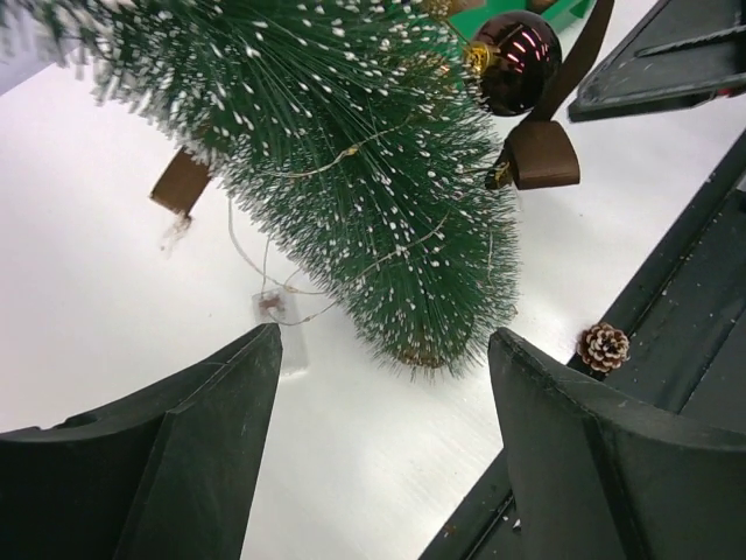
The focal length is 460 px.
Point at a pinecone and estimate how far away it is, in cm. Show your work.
Pixel: (602, 349)
Edge pixels: (587, 329), (619, 365)
Size in pixels = √((619 - 587)² + (365 - 329)²) = 48 px
Physical size ≈ 3.9 cm
Distance from the camera = focal length · physical size / size in pixels = 460 · 3.9 / 48 = 37.4 cm
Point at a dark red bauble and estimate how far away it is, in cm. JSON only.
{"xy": [514, 53], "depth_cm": 16.4}
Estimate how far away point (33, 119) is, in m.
0.549
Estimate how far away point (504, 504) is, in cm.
35.1
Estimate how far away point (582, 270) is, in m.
0.430
